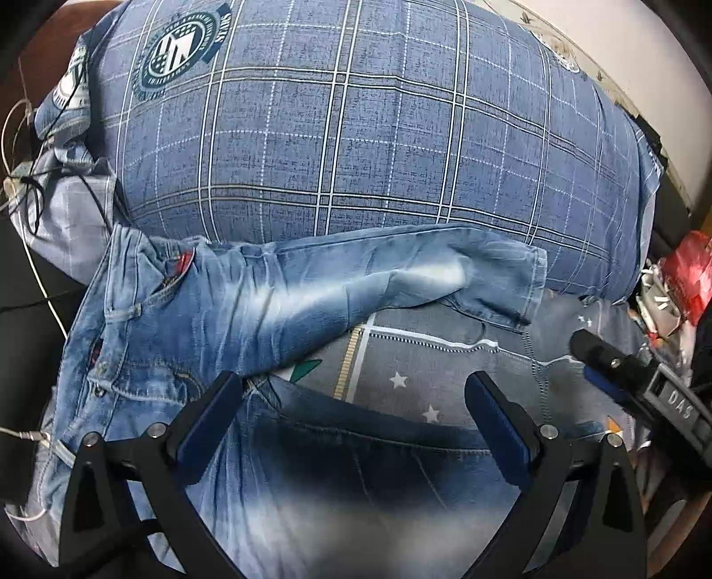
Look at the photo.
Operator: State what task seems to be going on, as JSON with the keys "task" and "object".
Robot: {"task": "handling or folding clothing", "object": "jeans"}
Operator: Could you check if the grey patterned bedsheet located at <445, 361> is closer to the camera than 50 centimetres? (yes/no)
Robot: yes
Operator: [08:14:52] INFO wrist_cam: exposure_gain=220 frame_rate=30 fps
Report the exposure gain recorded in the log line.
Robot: 220
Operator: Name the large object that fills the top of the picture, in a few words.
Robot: a blue plaid pillow
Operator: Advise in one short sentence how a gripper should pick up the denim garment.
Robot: Pinch a thick part such as the waistband or a seam, and lift slowly so it doesn't snag or slip.
